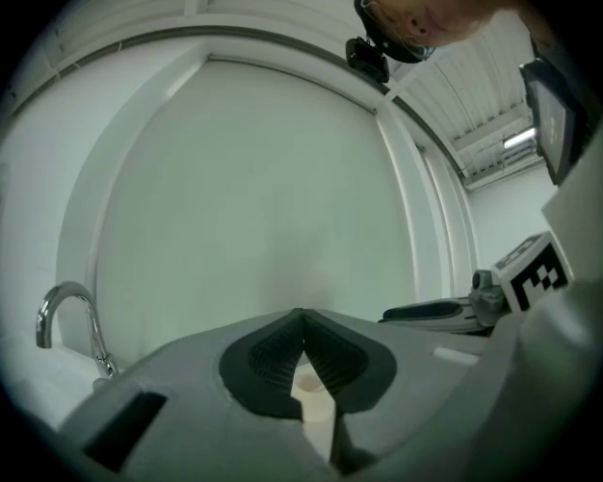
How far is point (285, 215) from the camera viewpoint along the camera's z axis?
509mm

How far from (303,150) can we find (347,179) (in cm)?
25.8

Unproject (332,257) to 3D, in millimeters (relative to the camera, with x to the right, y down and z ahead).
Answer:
(122, 64, 555)

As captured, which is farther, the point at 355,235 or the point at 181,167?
the point at 355,235

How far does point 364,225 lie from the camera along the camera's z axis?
670 mm

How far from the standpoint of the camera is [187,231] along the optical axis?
0.37 metres

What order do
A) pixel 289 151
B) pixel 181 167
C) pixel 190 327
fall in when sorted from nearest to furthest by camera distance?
pixel 190 327 → pixel 181 167 → pixel 289 151

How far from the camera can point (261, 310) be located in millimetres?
413

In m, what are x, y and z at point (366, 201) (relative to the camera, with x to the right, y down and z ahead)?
(0.343, -0.209, 0.715)

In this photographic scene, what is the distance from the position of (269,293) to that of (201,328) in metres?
0.23

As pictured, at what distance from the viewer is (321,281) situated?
1.691 ft

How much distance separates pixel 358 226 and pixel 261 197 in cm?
44.7

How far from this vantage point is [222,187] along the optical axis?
17.21 inches

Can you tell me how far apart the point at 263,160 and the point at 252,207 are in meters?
0.21

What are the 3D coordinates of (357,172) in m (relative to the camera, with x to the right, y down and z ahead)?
(0.315, -0.384, 0.739)

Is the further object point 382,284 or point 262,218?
point 382,284

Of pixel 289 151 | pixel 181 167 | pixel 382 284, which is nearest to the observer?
pixel 181 167

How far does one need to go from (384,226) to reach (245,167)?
2.453 ft

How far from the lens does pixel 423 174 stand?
0.85 metres

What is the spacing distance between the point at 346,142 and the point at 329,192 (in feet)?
1.45

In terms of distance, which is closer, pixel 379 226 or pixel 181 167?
pixel 181 167

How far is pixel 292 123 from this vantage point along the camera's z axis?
0.63 meters

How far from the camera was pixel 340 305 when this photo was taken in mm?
530
